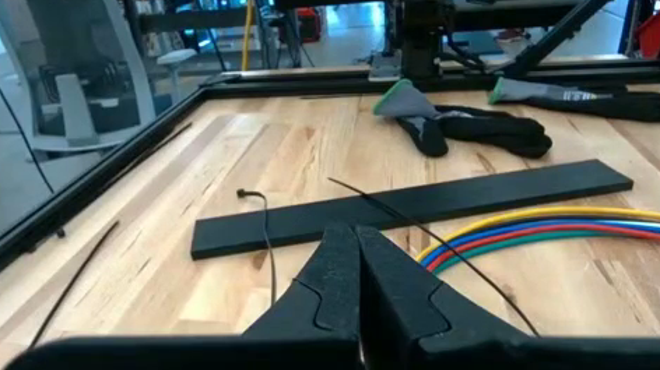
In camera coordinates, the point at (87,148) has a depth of 174.1 cm.
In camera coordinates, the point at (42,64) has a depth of 165.7 cm.
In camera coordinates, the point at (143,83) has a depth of 169.8 cm.
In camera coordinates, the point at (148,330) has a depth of 31.7 cm.
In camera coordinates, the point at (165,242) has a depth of 41.1 cm.
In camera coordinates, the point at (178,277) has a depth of 36.6 cm.
